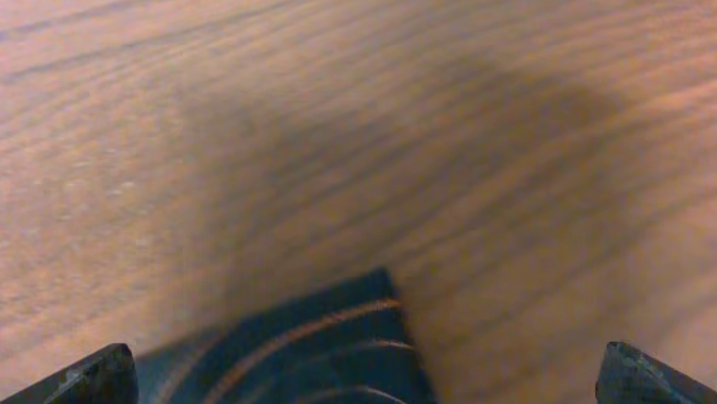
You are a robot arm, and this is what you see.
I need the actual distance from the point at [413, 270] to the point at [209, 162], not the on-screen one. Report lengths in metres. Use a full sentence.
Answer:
The distance from the point at [413, 270] to the point at [209, 162] is 0.068 m.
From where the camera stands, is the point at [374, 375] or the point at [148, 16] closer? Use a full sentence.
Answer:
The point at [374, 375] and the point at [148, 16] differ in depth, and the closer of them is the point at [374, 375].
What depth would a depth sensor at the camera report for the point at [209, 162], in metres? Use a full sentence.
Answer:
The estimated depth of the point at [209, 162] from the camera is 0.141 m.
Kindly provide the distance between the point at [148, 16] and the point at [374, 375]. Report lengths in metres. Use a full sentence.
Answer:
The Euclidean distance from the point at [148, 16] to the point at [374, 375] measures 0.133 m.
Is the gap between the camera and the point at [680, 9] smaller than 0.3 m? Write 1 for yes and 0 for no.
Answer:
1
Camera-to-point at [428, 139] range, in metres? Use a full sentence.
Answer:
The point at [428, 139] has a depth from the camera of 0.136 m.
